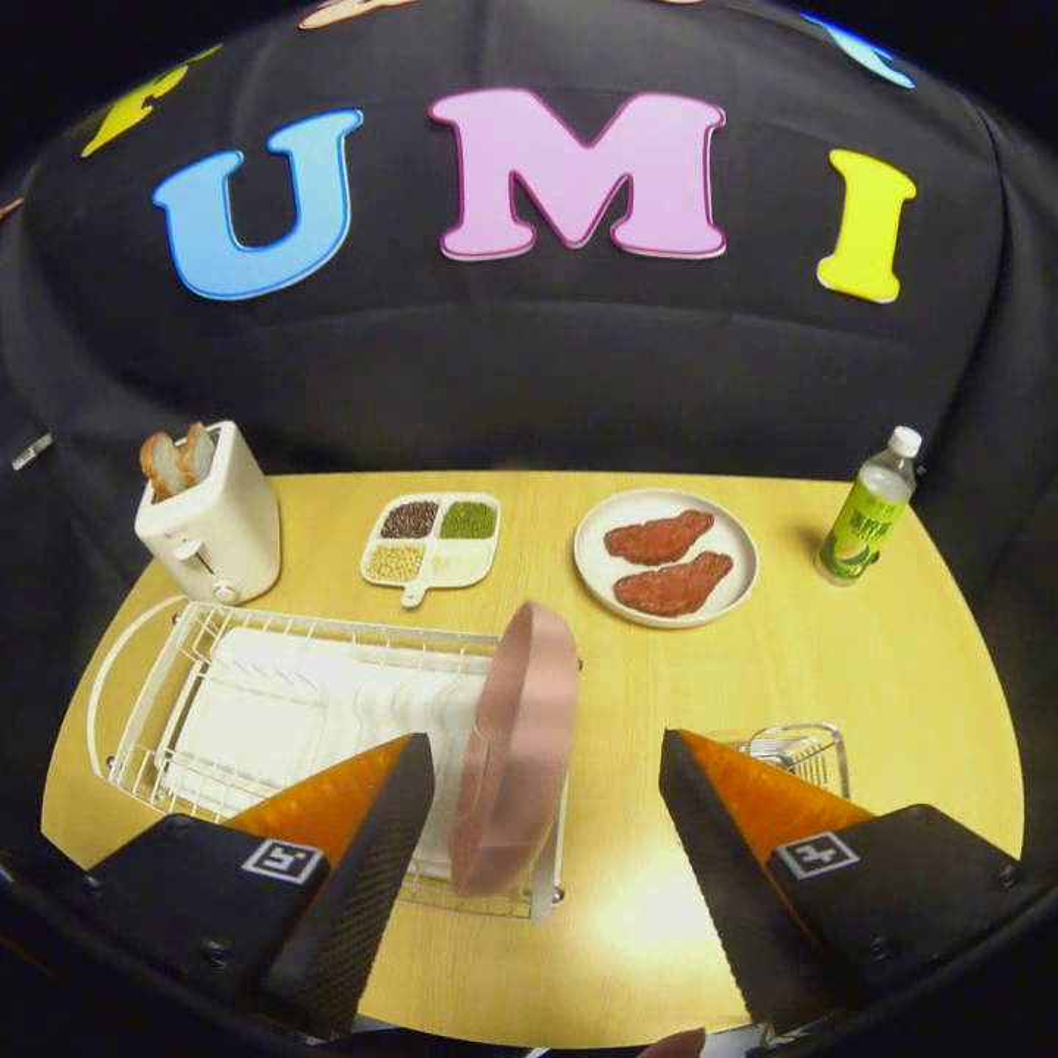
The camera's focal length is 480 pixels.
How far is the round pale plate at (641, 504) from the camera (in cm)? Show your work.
True size ≈ 20.7 cm
Edges: (575, 557), (757, 557)
Size in pixels = 757 − 575 = 182 px
Depth = focal length × true size / size in pixels = 480 × 20.7 / 182 = 54.6 cm
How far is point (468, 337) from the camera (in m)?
0.578
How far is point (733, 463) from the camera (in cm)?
75.4
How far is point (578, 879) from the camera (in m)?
0.281
